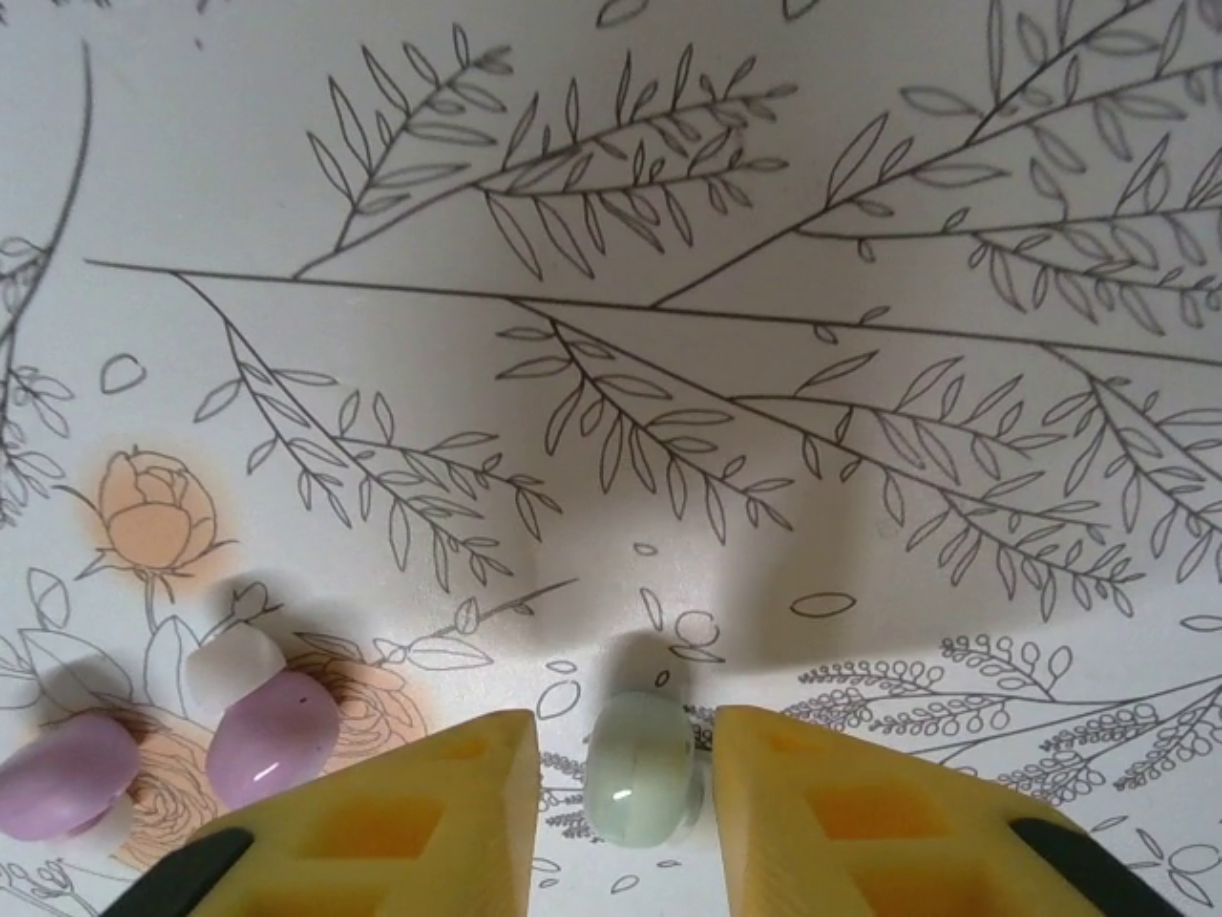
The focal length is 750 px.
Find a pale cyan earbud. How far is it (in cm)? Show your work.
Location: (642, 774)
Opposite edges: (644, 694), (644, 847)
Apparent size = 847 - 694 = 153 px
True size ≈ 1.9 cm
Depth = focal length × true size / apparent size = 750 × 1.9 / 153 = 9.3 cm
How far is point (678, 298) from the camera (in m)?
0.081
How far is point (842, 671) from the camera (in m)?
0.100
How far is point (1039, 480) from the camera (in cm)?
8.6
